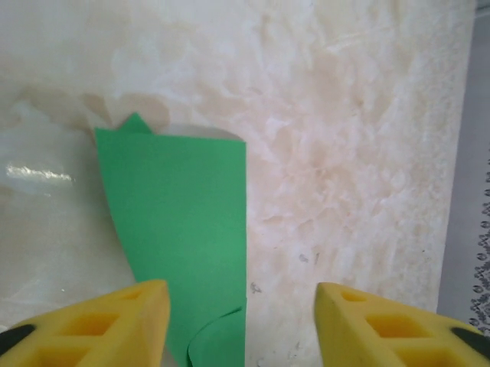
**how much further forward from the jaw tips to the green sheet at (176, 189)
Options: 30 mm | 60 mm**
60 mm

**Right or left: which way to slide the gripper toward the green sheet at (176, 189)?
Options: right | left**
left

